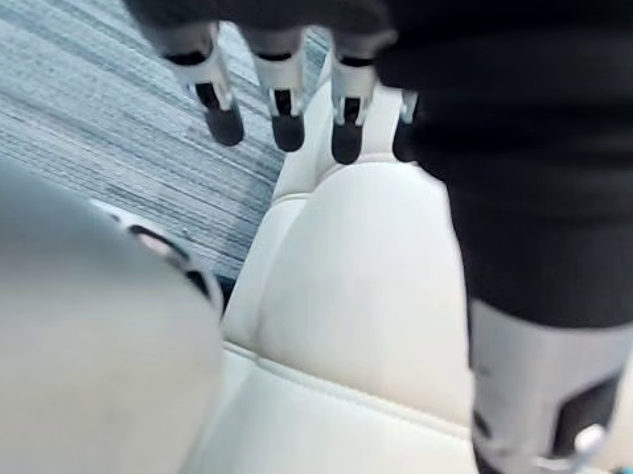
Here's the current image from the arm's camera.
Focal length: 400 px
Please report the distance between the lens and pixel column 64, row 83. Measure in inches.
21
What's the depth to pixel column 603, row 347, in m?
0.06
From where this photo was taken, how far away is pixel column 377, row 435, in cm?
24
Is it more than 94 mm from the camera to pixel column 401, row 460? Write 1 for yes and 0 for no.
1
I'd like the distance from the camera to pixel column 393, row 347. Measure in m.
0.25
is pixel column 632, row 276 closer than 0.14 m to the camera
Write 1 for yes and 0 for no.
1
